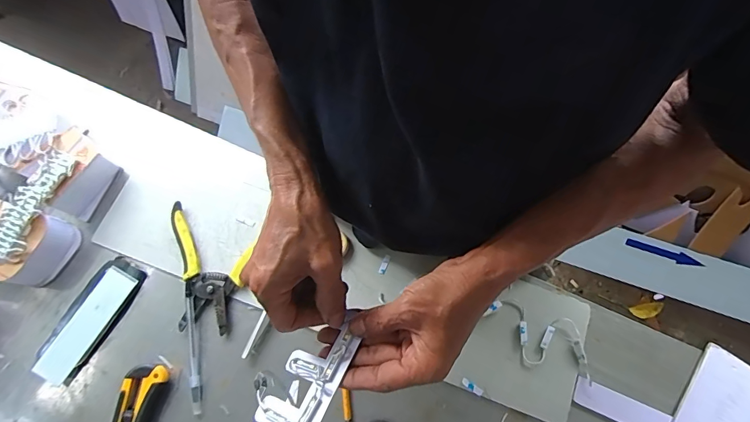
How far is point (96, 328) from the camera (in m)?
0.47
